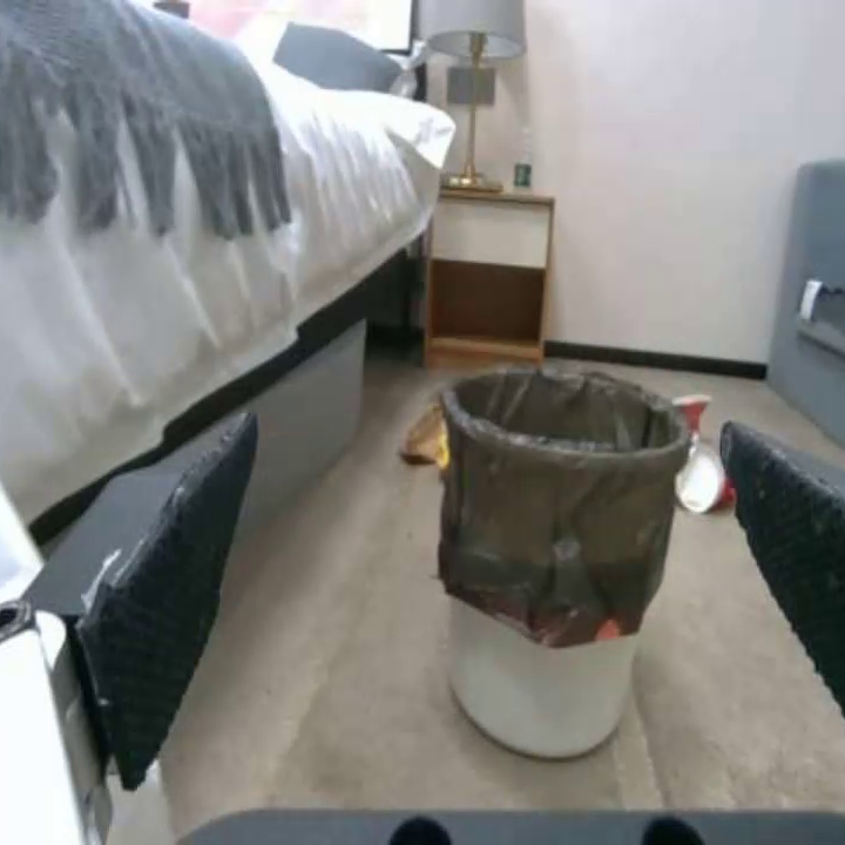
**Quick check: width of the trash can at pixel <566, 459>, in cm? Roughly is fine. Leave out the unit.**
22

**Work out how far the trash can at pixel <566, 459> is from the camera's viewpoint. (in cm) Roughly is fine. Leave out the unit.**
48

